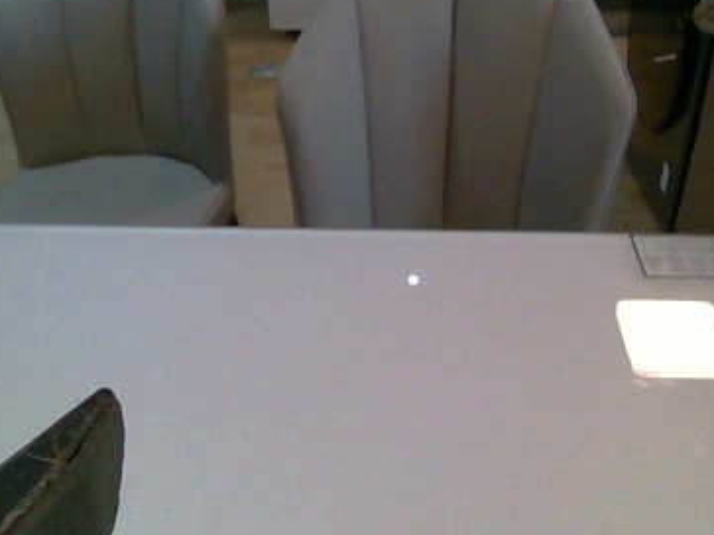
Question: What's the 3D distance the spot at pixel (569, 209) to the spot at pixel (382, 205)?
Answer: 24.8 cm.

Question: What's the 3D distance the spot at pixel (459, 201) to the spot at pixel (512, 170)?
Answer: 8.5 cm.

Question: What's the 3D distance the spot at pixel (299, 187) to the spot at pixel (191, 87)?
Answer: 41.4 cm.

Question: Give the depth of the spot at pixel (569, 209) relative to the camera.
Answer: 99.0 cm.

